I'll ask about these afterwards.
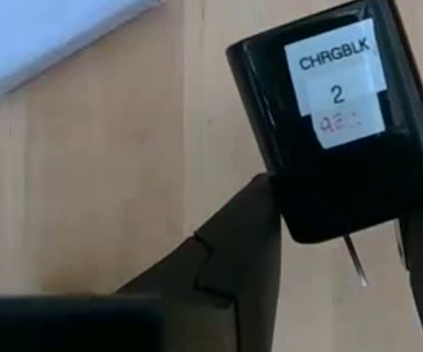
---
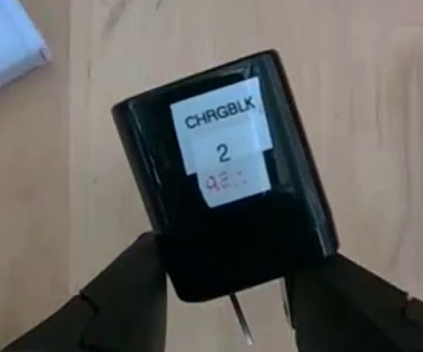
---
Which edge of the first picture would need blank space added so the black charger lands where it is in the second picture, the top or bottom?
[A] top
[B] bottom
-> A
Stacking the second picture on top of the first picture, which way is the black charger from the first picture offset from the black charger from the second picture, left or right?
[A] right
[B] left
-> A
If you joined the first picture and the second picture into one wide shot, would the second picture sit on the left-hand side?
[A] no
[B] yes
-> A
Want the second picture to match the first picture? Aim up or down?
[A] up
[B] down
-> B
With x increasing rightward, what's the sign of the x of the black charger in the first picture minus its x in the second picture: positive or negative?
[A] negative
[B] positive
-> B
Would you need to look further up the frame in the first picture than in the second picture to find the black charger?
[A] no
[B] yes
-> B
